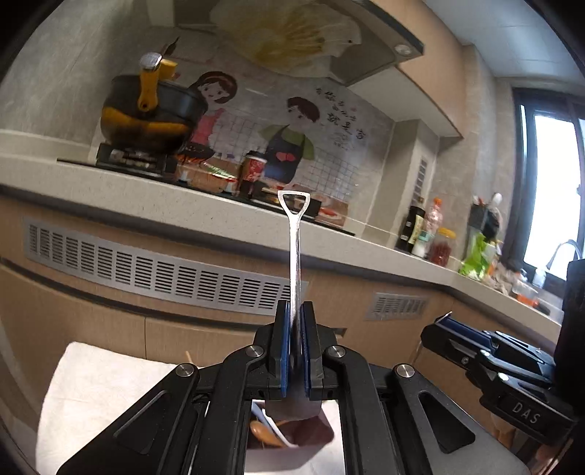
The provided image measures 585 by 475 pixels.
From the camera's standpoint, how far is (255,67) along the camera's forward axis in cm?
72.1

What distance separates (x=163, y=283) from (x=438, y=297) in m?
0.815

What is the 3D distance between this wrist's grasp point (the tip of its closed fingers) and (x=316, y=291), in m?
0.314

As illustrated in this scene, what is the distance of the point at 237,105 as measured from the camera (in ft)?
2.480

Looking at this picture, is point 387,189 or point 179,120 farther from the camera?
point 387,189

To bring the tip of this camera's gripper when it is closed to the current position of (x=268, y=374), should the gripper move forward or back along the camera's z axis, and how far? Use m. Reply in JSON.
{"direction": "back", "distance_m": 0.055}

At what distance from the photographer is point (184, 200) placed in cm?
27.9

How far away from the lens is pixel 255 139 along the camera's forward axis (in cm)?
83.1

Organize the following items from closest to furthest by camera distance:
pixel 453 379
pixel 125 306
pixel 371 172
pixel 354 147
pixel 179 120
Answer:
pixel 125 306
pixel 179 120
pixel 453 379
pixel 354 147
pixel 371 172

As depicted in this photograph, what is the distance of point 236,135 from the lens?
79.7cm

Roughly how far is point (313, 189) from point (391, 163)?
0.465m

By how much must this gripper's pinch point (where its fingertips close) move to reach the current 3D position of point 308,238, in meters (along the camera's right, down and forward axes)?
(0.025, -0.050, 0.237)

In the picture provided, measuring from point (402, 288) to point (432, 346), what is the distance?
1.557 ft

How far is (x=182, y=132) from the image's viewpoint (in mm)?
447

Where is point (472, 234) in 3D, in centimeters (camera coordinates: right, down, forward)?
(83.7, -5.9, 80.6)

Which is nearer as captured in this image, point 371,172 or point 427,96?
point 427,96

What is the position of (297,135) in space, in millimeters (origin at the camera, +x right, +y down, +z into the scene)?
(19, -482, 888)

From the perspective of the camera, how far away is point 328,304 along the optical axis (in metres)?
0.460

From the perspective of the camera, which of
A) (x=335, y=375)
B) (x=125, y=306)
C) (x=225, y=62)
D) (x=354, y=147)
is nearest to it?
(x=335, y=375)

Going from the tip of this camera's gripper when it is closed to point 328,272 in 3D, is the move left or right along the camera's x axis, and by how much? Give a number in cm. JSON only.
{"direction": "right", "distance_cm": 7.0}

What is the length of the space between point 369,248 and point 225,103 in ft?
2.553

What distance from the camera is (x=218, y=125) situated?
759mm

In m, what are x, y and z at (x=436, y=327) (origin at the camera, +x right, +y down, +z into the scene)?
(0.096, 0.054, 0.123)

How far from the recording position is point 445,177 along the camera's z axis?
0.925 metres

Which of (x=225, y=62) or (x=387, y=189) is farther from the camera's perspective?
(x=387, y=189)

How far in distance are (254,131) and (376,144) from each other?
64.4cm

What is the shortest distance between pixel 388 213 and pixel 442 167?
16.59 inches
